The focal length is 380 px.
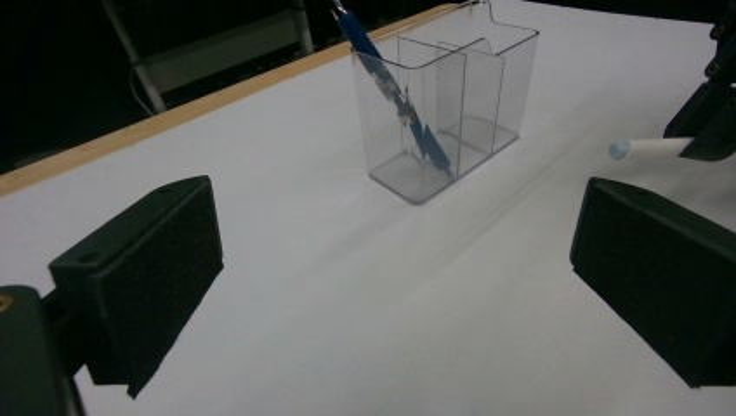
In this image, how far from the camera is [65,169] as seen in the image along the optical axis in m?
0.416

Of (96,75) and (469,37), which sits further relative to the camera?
(96,75)

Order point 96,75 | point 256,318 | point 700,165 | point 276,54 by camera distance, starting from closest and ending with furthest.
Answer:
1. point 256,318
2. point 700,165
3. point 96,75
4. point 276,54

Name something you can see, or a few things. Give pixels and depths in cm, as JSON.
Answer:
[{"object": "white pen", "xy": [650, 149], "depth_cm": 23.1}, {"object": "organiser", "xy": [469, 96], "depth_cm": 24.7}]

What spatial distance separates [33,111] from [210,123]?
1.730m

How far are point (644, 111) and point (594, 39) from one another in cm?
17.9

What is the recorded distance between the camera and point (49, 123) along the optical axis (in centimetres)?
163.0

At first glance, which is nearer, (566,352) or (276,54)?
(566,352)

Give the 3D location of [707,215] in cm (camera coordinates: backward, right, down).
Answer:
(-23.9, 21.6, 0.5)

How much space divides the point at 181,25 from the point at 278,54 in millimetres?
487

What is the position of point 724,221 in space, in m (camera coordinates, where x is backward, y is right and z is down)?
(-0.234, 0.223, 0.008)

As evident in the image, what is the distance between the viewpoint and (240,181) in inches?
12.84

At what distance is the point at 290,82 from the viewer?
46.8 cm

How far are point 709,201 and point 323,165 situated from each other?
27.8cm

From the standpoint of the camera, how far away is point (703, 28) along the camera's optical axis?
0.442m

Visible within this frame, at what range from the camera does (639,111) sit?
334mm

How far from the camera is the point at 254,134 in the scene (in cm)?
38.5

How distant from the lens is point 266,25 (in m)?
1.757
